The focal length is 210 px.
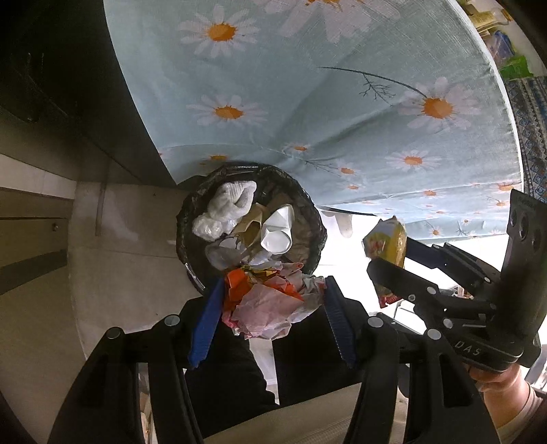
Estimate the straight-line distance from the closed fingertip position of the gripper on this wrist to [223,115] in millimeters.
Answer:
138

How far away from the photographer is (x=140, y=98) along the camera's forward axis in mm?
103

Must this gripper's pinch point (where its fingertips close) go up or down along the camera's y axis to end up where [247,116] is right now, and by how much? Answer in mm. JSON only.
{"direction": "up", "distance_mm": 128}

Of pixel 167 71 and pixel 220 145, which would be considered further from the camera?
pixel 220 145

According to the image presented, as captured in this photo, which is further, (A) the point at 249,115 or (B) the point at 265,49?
(A) the point at 249,115

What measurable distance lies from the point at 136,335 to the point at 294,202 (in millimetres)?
357

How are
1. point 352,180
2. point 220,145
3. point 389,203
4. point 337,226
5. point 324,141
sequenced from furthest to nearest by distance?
point 337,226
point 389,203
point 352,180
point 220,145
point 324,141

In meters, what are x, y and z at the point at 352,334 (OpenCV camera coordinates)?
(0.030, 0.041, 0.070)

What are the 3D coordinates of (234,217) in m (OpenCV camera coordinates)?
(-0.073, -0.020, 0.375)

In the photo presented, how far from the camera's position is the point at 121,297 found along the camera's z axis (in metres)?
0.67

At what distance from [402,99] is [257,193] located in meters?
0.34

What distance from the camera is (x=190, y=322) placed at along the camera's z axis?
7.4 centimetres

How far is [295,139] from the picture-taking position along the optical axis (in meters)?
0.20

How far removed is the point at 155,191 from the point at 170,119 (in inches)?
26.79

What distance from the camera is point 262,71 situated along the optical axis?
0.310 feet

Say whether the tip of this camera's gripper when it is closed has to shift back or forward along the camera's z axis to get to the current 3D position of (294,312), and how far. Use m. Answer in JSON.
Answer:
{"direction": "back", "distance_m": 0.030}

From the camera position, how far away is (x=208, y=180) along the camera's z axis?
29.2cm

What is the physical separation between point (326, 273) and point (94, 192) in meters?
1.14

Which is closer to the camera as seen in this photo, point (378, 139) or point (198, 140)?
point (378, 139)

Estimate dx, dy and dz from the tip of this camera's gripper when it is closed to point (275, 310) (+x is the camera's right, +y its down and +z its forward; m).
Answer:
(0.001, 0.006, -0.032)

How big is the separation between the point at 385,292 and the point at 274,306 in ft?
0.29

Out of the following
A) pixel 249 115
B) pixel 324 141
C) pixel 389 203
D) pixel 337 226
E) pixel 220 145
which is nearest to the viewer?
pixel 249 115

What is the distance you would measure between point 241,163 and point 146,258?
0.64 m

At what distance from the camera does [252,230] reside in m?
0.39

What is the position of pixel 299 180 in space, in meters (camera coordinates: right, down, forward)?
(0.044, -0.084, 0.362)

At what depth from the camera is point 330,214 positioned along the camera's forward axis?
40.55 inches

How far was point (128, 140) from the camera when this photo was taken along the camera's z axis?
0.872ft
